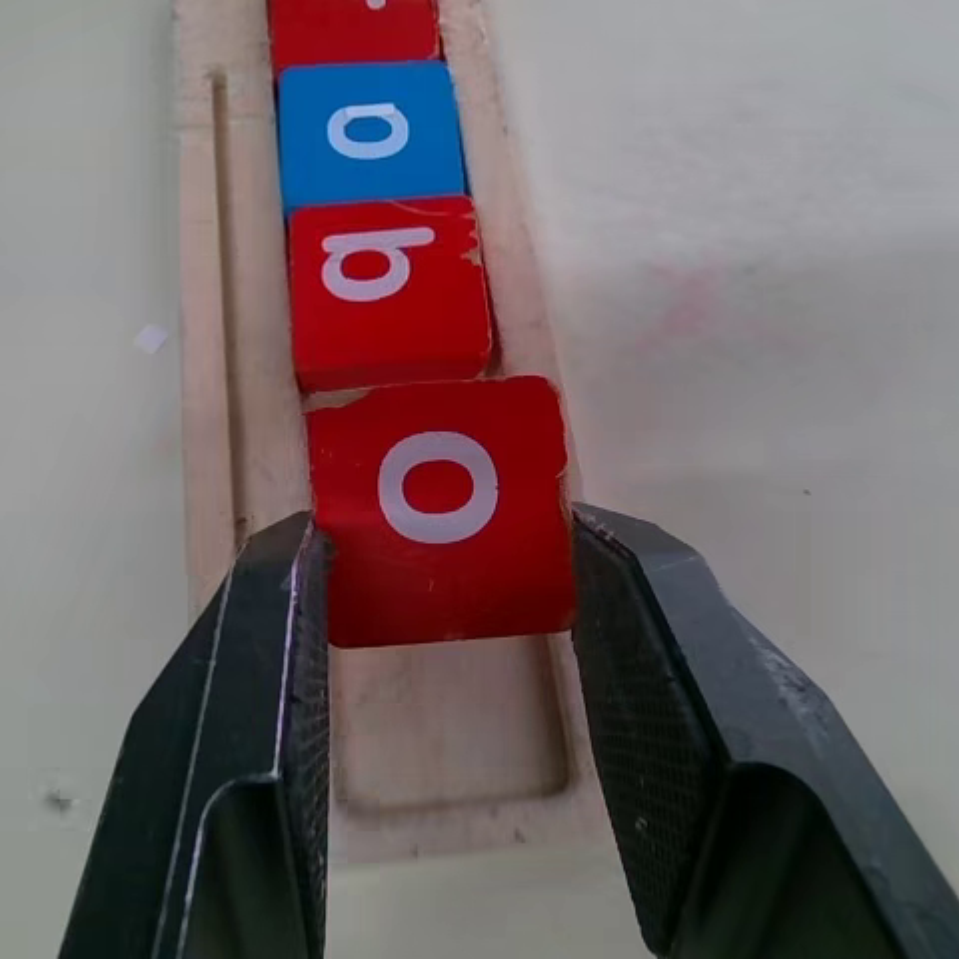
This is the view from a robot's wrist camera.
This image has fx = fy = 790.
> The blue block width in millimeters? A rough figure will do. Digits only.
30
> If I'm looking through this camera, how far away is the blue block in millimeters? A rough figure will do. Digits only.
135
